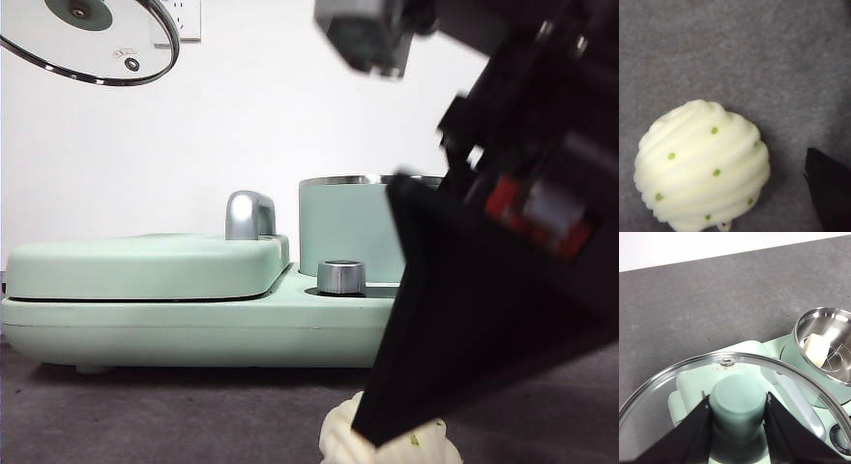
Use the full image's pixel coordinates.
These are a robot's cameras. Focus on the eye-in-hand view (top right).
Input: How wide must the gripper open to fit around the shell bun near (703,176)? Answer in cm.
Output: I'd estimate 5.4 cm.
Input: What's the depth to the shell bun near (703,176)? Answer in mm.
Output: I'd say 130 mm.
